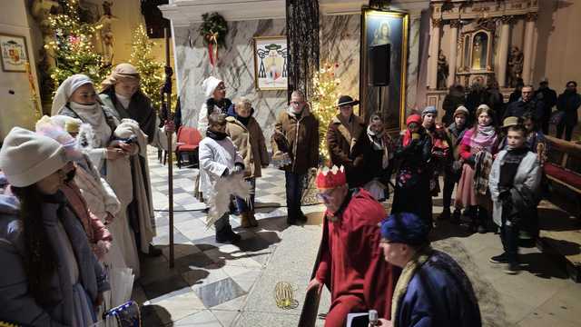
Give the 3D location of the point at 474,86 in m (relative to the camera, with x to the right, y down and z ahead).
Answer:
(5.10, -2.13, 9.98)

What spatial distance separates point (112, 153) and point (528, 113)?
742 cm

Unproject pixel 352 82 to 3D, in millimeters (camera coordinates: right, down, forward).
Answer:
(1536, -2007, 8875)

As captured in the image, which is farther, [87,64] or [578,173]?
[87,64]

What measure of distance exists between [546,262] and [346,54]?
6127mm

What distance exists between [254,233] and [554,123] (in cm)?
1101

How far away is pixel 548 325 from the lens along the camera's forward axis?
3.21m

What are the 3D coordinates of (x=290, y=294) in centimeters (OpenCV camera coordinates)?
(0, 130, 356)

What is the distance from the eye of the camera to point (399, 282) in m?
1.83

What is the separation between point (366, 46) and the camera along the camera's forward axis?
8039 mm

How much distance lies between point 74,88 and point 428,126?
443 centimetres

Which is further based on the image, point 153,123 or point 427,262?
point 153,123

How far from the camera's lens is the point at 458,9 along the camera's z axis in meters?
17.1

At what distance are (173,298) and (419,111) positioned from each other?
7.78 m

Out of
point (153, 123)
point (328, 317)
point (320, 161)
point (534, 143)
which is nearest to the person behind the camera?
point (328, 317)

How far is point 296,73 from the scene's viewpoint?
6504 mm

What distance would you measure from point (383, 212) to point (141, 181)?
2.87 metres

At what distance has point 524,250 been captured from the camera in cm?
467

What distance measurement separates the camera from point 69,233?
201cm

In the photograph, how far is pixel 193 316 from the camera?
341 cm

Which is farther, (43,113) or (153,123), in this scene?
(43,113)

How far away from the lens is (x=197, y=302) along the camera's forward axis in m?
3.63

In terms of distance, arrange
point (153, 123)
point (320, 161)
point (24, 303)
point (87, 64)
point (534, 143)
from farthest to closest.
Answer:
point (87, 64) > point (320, 161) > point (534, 143) > point (153, 123) > point (24, 303)
